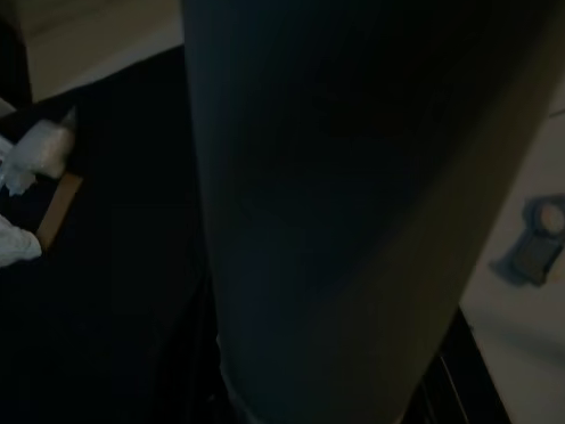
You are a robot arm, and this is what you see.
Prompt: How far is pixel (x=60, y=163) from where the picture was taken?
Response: 31.6 in

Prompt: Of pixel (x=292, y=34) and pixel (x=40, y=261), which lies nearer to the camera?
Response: pixel (x=292, y=34)

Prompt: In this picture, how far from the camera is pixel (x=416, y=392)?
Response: 2.7 in

